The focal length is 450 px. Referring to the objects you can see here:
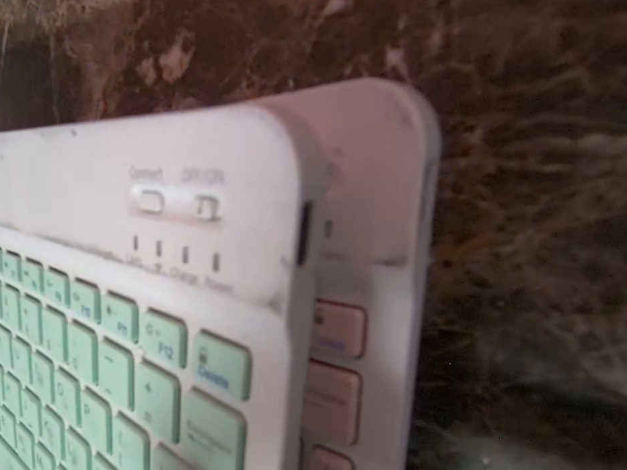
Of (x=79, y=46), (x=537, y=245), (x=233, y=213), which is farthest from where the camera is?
(x=79, y=46)

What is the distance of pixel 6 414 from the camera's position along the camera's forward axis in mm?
146

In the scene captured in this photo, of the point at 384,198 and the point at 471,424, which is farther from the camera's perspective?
the point at 471,424

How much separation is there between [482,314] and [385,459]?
0.04m

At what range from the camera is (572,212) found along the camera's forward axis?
0.10 metres

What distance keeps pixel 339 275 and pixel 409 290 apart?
0.01 m

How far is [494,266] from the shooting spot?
0.11 metres

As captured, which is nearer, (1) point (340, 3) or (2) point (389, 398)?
(2) point (389, 398)

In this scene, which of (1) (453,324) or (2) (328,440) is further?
(1) (453,324)

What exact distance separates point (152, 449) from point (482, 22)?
0.11 m

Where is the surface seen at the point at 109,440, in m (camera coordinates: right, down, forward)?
(-0.051, 0.049, 0.103)

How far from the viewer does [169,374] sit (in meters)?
0.09

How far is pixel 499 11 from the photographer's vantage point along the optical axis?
110mm

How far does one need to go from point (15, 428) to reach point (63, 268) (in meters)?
0.08

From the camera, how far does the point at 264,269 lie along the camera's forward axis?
0.247 ft

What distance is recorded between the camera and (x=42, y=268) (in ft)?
0.39

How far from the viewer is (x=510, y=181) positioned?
0.11m

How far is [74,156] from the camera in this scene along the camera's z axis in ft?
0.34

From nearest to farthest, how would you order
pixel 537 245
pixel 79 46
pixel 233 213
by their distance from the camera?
pixel 233 213 < pixel 537 245 < pixel 79 46

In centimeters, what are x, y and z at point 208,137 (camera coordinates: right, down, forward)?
(-1.9, -1.6, 8.1)

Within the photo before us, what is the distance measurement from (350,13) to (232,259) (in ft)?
0.24

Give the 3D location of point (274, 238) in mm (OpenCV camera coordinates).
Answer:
(-7, 1, 74)

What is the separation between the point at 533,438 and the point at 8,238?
0.499 feet
